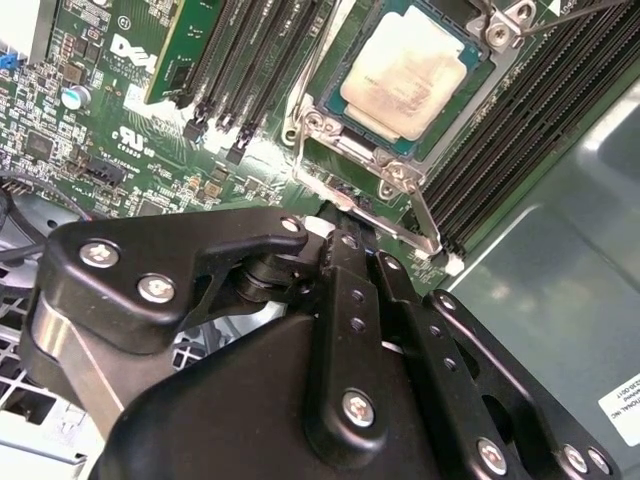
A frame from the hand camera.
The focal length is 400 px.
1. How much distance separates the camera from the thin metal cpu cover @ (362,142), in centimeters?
18.4
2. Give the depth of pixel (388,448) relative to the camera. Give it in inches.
2.6
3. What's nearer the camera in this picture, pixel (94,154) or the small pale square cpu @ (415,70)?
small pale square cpu @ (415,70)
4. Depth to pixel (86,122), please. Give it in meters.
0.183
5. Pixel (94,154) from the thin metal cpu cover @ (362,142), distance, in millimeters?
130
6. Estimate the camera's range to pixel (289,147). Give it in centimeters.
19.0
